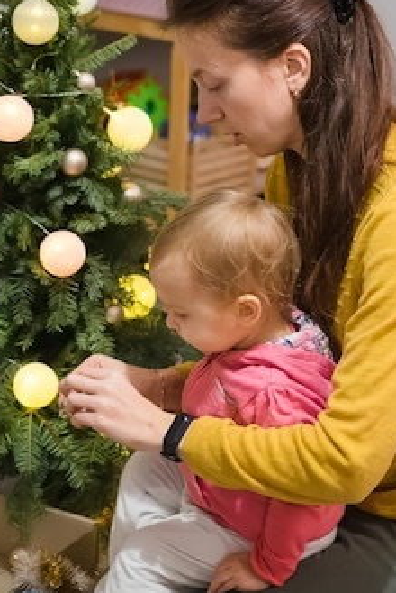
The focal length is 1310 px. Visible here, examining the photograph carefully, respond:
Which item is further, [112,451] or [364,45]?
[112,451]

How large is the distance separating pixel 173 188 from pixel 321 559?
1213 mm

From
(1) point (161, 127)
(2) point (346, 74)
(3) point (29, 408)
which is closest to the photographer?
(2) point (346, 74)

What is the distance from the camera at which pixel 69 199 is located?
5.15 feet

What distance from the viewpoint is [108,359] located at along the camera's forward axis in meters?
1.48

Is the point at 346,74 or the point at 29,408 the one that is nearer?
the point at 346,74

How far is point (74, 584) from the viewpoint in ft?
5.34

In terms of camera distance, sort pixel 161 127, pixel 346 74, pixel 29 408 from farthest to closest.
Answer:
pixel 161 127
pixel 29 408
pixel 346 74

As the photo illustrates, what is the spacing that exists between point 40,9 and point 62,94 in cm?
10

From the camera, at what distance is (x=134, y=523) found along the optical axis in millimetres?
1490

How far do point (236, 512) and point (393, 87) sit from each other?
19.2 inches

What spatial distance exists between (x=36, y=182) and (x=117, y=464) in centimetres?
37

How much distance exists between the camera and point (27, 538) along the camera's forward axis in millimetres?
1647

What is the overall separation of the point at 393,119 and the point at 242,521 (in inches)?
18.2

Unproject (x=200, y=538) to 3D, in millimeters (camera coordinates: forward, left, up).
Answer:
(1445, -3, -263)

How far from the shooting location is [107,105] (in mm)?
1621

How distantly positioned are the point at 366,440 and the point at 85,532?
0.50 meters

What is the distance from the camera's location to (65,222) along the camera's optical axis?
5.23 ft

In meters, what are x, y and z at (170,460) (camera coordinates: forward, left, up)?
(1.52, 0.03, -0.19)

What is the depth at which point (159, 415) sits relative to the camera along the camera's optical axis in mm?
1391

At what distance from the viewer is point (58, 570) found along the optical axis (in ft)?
5.29

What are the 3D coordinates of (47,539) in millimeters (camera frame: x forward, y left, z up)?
(1687, 190, -308)

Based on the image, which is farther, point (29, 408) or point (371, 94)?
point (29, 408)
